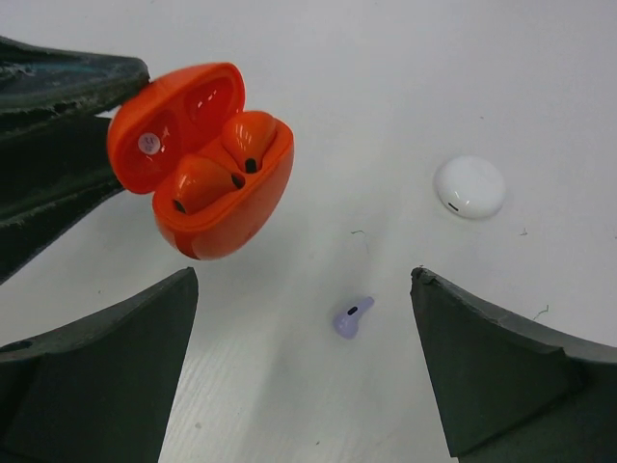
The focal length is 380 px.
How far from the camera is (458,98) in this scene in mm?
326

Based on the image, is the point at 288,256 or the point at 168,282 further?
the point at 288,256

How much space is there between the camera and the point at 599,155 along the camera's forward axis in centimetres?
30.9

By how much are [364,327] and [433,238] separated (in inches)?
3.26

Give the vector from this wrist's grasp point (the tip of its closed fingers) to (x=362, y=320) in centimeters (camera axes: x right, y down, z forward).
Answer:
(3.7, 4.0, 9.5)

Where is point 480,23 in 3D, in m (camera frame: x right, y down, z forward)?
(0.169, -0.205, 0.365)

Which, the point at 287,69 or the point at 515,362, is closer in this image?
the point at 515,362

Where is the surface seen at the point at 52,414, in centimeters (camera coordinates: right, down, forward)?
(-4.4, 3.1, 6.5)

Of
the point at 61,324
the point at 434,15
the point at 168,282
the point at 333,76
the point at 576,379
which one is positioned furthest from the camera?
the point at 434,15

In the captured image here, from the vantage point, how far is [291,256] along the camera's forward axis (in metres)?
0.260

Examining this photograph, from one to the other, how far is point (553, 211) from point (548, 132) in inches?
3.02

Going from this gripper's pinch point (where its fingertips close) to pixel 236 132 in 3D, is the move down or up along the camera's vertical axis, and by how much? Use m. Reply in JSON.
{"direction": "up", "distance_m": 0.044}

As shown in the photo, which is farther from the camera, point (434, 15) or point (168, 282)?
point (434, 15)

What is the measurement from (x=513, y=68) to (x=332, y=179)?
0.212 metres

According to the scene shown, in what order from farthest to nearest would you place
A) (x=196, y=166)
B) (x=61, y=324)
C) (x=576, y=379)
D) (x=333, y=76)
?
1. (x=333, y=76)
2. (x=61, y=324)
3. (x=196, y=166)
4. (x=576, y=379)

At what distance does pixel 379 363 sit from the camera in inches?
9.24

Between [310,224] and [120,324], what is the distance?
189 mm

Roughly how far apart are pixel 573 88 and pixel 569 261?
175 mm

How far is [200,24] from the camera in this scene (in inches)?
13.53

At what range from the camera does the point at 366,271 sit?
10.17 inches

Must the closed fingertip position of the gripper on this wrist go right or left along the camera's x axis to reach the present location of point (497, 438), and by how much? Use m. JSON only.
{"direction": "right", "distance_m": 0.044}

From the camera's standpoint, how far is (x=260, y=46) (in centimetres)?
33.7

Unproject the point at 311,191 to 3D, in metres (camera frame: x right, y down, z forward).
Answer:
(0.003, -0.031, 0.280)

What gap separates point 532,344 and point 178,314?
0.103 m

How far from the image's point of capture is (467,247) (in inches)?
10.61

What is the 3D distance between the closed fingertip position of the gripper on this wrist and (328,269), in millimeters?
109

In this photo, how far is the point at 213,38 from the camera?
1.109 ft
